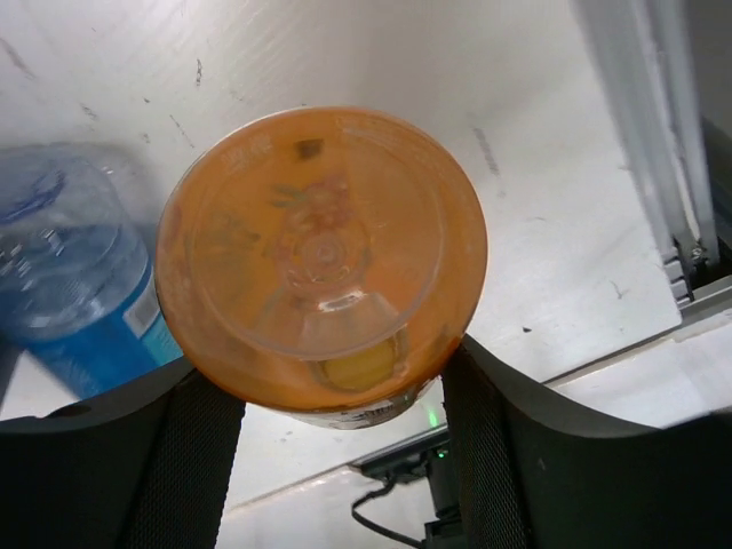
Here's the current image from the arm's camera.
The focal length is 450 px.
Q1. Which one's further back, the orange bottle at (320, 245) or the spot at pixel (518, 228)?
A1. The spot at pixel (518, 228).

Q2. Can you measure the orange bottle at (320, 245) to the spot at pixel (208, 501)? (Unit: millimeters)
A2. 67 mm.

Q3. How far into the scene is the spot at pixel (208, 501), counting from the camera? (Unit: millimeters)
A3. 107 mm.

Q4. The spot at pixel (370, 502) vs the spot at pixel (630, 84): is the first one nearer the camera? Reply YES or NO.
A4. NO.

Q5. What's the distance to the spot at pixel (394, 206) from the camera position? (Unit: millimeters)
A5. 104 mm.

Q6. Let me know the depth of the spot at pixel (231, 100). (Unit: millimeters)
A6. 174 mm.

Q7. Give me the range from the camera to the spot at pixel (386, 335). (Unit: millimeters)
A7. 96 mm.

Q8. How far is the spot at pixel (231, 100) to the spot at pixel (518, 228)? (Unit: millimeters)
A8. 162 mm.

